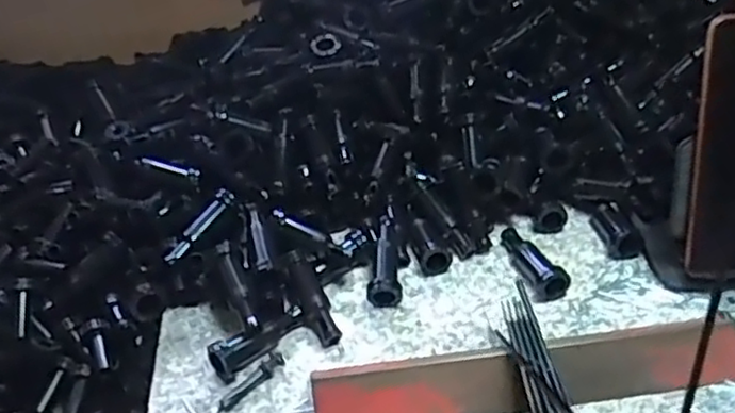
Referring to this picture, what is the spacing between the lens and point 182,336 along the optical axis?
1.599ft

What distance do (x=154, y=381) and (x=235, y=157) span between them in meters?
0.172

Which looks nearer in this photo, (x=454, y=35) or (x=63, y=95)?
(x=454, y=35)

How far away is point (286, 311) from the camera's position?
492 millimetres

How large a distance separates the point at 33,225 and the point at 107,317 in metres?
0.087

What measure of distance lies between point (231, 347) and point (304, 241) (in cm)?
9.7

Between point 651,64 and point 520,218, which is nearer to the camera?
point 520,218

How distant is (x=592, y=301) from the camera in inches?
19.85

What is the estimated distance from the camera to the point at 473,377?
43.2cm

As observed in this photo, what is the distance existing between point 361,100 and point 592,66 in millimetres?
196

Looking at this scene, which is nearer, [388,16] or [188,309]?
[188,309]

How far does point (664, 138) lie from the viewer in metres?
0.579

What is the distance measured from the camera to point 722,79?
576 millimetres

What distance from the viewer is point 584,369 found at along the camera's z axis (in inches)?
19.37

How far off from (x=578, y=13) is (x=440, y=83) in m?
0.151

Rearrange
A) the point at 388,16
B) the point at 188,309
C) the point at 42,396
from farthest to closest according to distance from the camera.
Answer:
1. the point at 388,16
2. the point at 188,309
3. the point at 42,396

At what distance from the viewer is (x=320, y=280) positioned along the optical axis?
1.680 feet

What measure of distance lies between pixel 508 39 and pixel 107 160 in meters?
0.336

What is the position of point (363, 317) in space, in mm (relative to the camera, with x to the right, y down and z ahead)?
(-3, 76, 498)

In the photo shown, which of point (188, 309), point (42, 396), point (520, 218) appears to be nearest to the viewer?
point (42, 396)

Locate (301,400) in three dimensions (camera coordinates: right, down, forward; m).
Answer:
(-0.040, 0.119, 0.445)

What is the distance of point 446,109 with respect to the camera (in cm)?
56.7

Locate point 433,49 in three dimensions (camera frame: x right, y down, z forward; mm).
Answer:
(55, -131, 611)
